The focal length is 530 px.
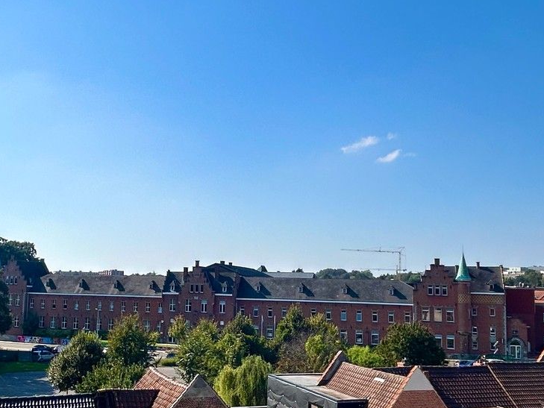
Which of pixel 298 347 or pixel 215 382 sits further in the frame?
pixel 298 347

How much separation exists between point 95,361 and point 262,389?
1237 centimetres

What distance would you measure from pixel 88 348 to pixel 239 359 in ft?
52.8

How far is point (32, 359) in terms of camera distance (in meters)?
70.2

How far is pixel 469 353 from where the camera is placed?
78769mm

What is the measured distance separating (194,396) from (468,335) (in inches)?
2690

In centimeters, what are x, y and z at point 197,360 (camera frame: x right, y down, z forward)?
(-673, 1398, 4584)

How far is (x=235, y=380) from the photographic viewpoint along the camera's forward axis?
122 feet

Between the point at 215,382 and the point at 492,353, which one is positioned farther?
the point at 492,353

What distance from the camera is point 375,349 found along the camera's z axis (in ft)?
187

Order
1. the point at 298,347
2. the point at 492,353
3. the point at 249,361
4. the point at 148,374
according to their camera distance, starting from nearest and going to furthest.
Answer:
1. the point at 148,374
2. the point at 249,361
3. the point at 298,347
4. the point at 492,353

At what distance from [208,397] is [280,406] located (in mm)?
11740

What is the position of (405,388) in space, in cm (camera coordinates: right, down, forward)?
(562, 798, 2329)

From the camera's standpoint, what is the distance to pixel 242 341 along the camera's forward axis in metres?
52.1

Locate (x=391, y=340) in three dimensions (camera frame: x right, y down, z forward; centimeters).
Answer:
(1115, 1321, 5195)

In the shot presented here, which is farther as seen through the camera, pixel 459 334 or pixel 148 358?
pixel 459 334

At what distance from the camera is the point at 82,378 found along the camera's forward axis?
1394 inches

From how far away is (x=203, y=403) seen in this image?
19301 millimetres

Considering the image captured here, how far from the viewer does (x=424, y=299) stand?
81.8 m

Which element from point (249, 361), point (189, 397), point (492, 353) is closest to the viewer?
point (189, 397)

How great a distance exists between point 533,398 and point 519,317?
5702 cm

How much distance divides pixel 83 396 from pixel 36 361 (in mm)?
57072

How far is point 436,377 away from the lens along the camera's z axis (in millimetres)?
27154
